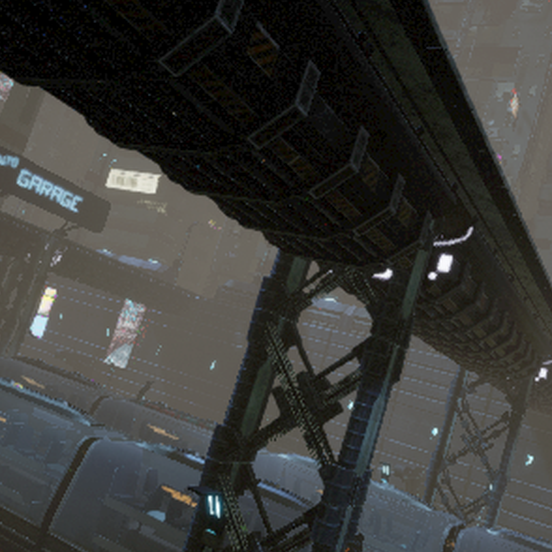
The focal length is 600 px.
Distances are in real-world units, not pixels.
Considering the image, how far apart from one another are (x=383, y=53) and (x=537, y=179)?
60.9 metres

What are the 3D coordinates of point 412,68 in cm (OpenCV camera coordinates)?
(177, -262, 768)

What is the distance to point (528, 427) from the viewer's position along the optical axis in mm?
32904

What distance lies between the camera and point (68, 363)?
5136 centimetres

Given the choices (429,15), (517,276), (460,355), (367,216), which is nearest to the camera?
(429,15)

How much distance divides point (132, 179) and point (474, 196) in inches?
2663

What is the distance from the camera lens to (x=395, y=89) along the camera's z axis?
831cm

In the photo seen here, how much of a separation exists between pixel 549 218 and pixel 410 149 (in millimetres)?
46880

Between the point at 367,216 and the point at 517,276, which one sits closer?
the point at 367,216

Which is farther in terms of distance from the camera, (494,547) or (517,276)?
(494,547)

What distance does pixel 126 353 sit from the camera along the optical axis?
5226 cm

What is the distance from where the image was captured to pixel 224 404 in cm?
4496

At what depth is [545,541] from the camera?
17045 mm

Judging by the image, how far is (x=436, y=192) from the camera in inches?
381

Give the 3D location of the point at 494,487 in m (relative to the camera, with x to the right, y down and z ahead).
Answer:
(8.12, 7.84, 20.75)

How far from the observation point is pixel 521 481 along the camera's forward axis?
32.2 metres

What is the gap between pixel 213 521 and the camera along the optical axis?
36.1 feet

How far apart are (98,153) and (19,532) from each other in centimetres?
5302

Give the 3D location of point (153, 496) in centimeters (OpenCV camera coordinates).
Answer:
(-316, 591, 1634)

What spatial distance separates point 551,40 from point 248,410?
54.4m

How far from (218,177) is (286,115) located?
1866mm

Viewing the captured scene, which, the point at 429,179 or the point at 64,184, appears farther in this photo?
the point at 64,184

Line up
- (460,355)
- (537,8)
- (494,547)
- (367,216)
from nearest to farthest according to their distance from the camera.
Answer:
(367,216)
(460,355)
(494,547)
(537,8)
